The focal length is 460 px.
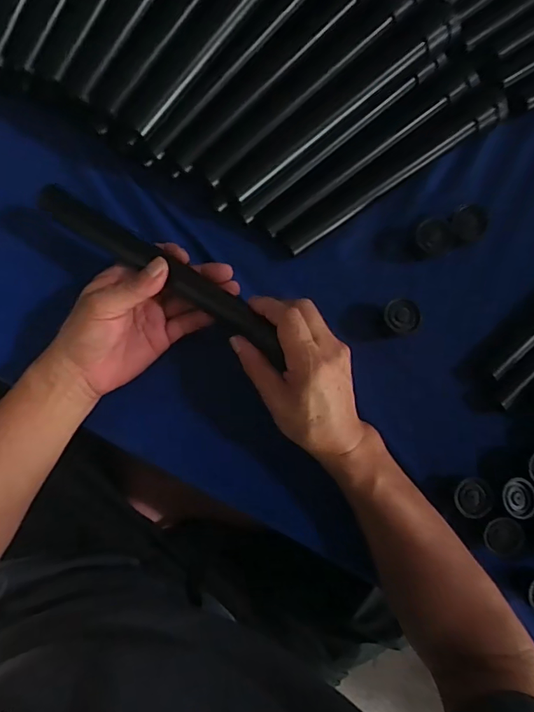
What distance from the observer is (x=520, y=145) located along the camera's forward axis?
1.513 feet

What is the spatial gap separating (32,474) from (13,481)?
0.016 m

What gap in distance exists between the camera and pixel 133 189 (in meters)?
0.447

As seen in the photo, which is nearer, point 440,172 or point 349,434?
point 349,434

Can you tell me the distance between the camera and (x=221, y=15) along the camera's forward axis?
39.5 centimetres

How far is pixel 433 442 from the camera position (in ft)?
1.422

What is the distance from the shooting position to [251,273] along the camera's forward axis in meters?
0.451

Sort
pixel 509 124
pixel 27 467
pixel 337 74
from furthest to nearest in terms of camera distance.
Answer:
pixel 509 124
pixel 337 74
pixel 27 467

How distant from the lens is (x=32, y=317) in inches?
16.87

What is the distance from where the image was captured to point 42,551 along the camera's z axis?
47.6 centimetres

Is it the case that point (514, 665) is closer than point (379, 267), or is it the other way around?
point (514, 665)

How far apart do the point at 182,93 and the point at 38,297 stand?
0.217m

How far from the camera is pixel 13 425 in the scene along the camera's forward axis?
1.180 feet

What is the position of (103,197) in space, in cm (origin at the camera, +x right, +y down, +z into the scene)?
(-15.2, -14.7, 44.2)

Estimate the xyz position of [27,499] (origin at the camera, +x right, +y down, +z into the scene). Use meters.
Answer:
(-0.192, 0.115, 0.367)

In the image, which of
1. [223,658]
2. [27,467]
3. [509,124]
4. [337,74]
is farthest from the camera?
[509,124]

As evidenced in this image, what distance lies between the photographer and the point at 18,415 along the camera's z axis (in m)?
0.363

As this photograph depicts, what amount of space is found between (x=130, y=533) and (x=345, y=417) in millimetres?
282

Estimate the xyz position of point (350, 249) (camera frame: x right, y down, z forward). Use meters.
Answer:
(0.079, -0.099, 0.443)

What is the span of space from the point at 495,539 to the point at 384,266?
27.2cm

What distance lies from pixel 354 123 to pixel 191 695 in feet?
1.537

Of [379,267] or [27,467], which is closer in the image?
[27,467]

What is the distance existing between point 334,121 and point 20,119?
0.282 m
